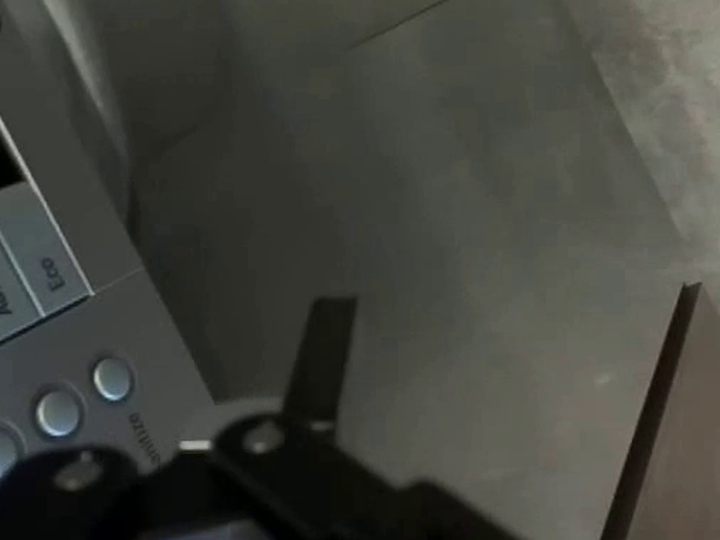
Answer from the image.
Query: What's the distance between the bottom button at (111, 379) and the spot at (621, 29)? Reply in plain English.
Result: Straight-line distance, the bottom button at (111, 379) to the spot at (621, 29): 77.3 centimeters.
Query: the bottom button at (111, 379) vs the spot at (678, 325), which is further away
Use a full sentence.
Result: Of the bottom button at (111, 379) and the spot at (678, 325), the camera is farther from the spot at (678, 325).
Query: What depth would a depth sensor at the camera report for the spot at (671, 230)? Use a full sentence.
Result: From the lens, the spot at (671, 230) is about 92.8 centimeters away.
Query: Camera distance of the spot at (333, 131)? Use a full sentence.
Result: By my estimate, the spot at (333, 131) is 102.5 centimeters from the camera.
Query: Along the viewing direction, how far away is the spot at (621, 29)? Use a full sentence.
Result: The camera is separated from the spot at (621, 29) by 91.4 centimeters.
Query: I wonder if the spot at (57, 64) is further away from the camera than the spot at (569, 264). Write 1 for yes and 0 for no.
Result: 0
